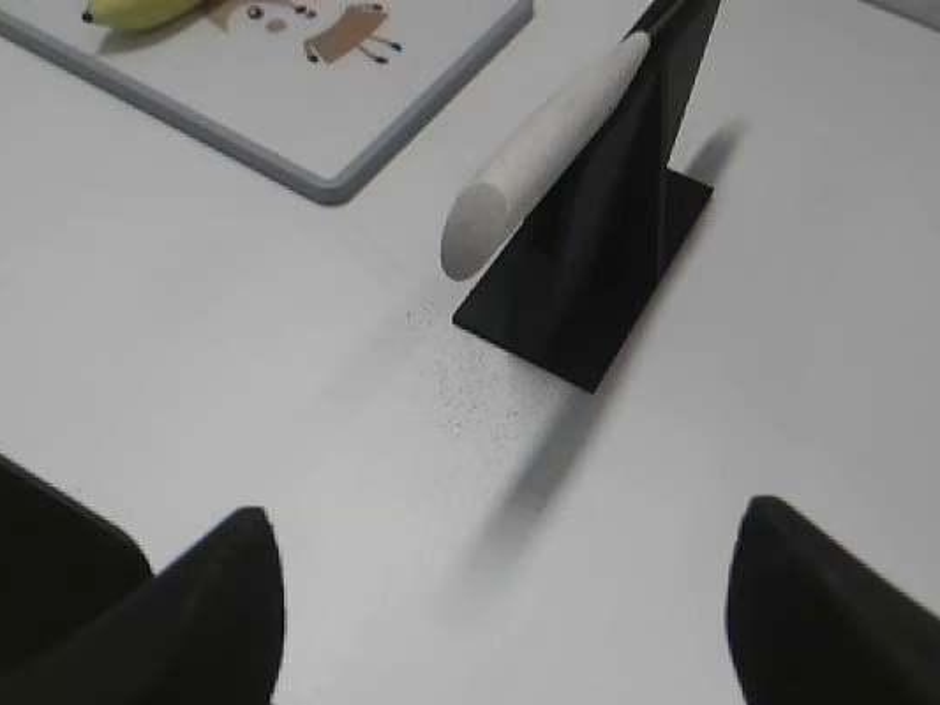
Tell me if the knife handle at (545, 152) would slide into a 4 centimeters opening without touching the sides. Return a boolean. -> true
Is the stand at (572, 314) or is the knife handle at (545, 152) the farther one from the camera? -> the stand
